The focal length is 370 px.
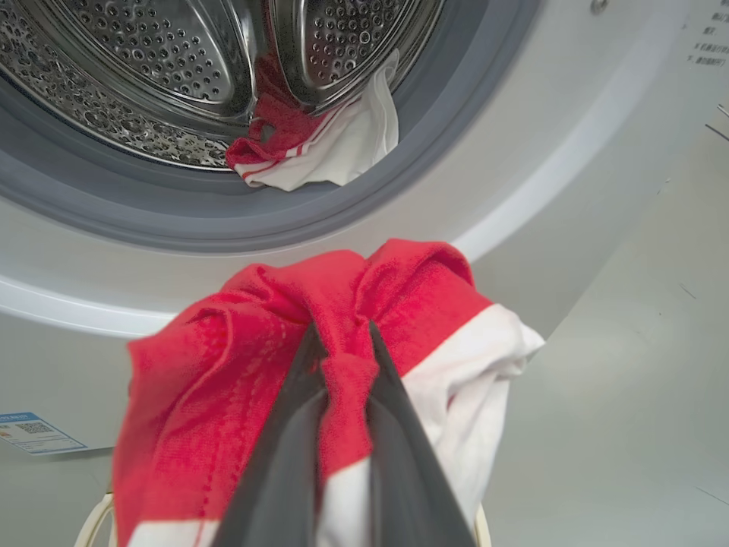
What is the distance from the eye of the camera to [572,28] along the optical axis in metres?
0.20

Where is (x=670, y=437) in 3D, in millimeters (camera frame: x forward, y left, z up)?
(601, -508, -273)

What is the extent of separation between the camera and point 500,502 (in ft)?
1.51

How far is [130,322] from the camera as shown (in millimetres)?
272

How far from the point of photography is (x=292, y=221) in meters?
0.27

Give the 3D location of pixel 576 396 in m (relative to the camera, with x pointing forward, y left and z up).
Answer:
(0.607, -0.348, -0.202)

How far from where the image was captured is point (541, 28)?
197mm

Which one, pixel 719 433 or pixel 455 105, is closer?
pixel 455 105

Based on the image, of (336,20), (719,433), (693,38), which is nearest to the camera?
(693,38)

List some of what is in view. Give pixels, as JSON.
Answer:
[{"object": "blue QR label", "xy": [24, 432]}]

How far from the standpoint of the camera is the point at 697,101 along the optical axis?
21.9 centimetres

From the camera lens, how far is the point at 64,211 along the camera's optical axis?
222 millimetres

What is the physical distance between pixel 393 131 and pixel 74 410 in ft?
1.19

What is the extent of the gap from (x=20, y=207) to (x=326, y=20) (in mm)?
424

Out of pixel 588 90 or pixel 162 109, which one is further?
pixel 162 109

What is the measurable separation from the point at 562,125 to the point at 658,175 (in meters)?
0.09

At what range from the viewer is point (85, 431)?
0.34 meters

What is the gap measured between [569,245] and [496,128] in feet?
0.41
